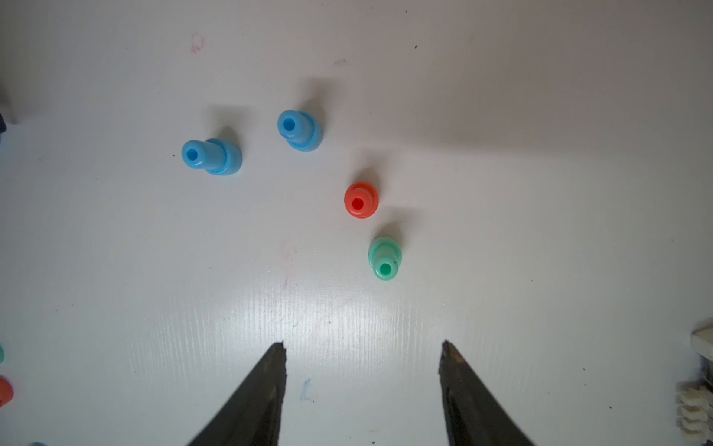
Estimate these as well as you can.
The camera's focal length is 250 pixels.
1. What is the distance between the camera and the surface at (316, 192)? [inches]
8.0 inches
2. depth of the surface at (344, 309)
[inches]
8.6 inches
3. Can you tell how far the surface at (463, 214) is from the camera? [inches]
7.9 inches
